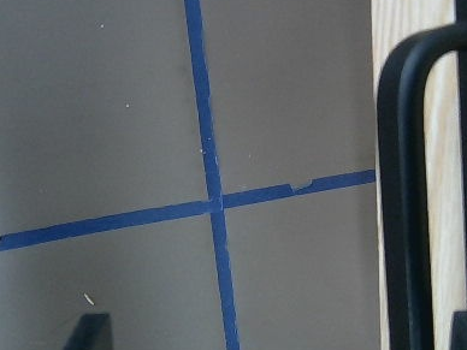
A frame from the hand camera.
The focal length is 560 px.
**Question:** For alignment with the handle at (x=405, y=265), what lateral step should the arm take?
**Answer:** 3.0 centimetres to the right.

